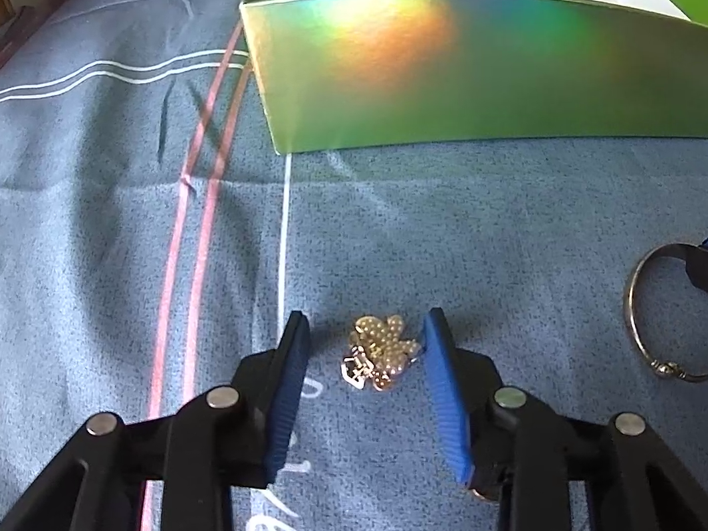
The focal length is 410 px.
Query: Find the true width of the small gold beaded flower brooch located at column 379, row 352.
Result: Somewhere near 21 mm.
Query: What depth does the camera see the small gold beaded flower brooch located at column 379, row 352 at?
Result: It's 120 mm away.
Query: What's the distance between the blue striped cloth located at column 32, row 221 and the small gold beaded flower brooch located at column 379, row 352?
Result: Looks like 183 mm.
